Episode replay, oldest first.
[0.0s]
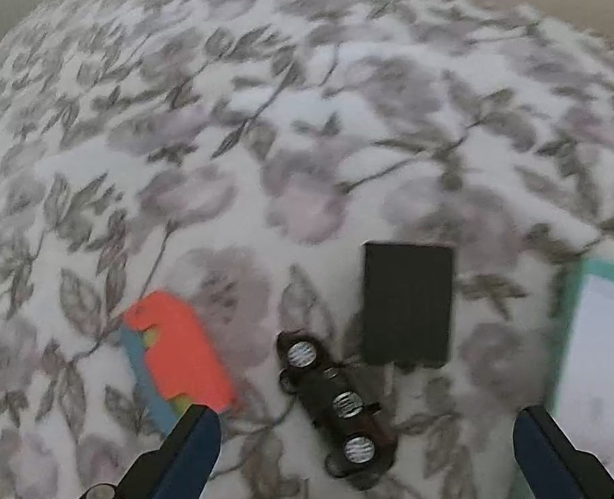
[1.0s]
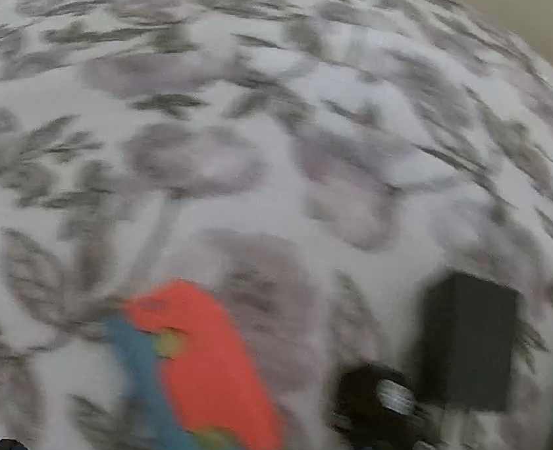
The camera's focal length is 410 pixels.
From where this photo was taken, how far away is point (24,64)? 22.6 cm
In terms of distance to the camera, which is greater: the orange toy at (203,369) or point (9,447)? the orange toy at (203,369)
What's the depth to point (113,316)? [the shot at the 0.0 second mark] 21.9 cm
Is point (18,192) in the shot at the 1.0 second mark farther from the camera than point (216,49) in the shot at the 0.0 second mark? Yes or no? no
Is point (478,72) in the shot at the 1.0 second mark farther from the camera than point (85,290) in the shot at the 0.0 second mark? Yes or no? yes
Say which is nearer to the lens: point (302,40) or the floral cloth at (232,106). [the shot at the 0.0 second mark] the floral cloth at (232,106)
